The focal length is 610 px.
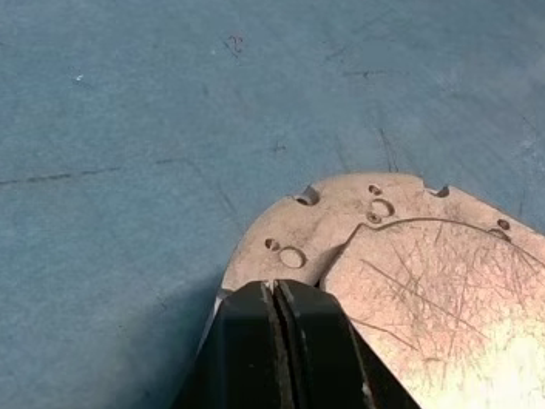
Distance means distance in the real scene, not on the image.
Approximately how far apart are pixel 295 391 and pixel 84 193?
97 mm

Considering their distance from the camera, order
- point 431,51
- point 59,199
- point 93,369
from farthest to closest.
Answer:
point 431,51 → point 59,199 → point 93,369

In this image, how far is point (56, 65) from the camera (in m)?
0.174

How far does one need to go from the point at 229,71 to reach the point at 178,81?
0.89 inches

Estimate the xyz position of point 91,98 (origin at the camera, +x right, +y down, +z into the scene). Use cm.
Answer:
(-5.2, -3.1, 17.3)

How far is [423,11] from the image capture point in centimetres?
30.7

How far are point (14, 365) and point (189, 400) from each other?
6.1cm

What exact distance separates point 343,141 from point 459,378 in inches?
4.80

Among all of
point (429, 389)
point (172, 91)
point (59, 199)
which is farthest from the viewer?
point (172, 91)

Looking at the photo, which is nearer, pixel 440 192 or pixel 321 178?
pixel 440 192

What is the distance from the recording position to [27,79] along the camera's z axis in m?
0.165

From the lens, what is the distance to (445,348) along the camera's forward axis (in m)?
0.106

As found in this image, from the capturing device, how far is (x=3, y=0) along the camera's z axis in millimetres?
181

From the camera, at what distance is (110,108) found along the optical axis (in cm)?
17.3

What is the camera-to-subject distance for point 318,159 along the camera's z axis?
20.2 centimetres

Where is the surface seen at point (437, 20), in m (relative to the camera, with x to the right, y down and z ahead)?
(0.080, -0.090, 0.308)

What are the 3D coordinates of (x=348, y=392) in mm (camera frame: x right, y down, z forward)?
(8, 21, 69)

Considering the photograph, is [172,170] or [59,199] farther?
[172,170]

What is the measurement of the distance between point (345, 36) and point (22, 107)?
5.81 inches

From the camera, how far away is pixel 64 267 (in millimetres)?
136

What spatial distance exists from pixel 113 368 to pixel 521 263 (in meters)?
0.086

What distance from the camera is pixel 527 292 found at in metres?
0.120
